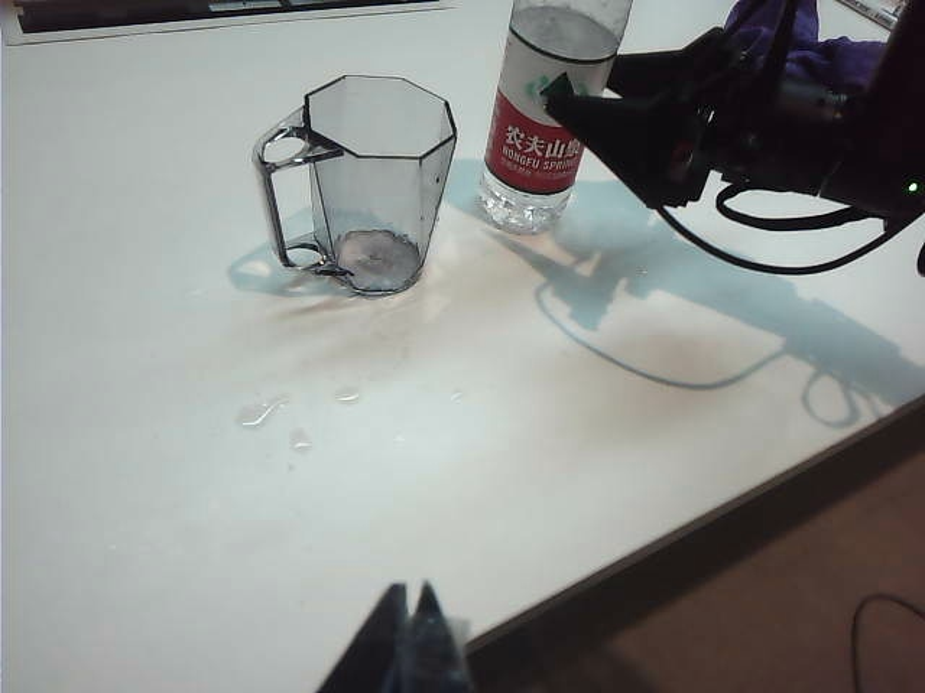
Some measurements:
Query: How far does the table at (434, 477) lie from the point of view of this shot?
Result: about 33.1 centimetres
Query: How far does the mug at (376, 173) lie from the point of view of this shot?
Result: about 33.2 centimetres
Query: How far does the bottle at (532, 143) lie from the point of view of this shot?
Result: about 41.0 centimetres
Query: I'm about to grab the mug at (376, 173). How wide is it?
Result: about 10.0 centimetres
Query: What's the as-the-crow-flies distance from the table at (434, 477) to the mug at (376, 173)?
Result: about 15.6 centimetres
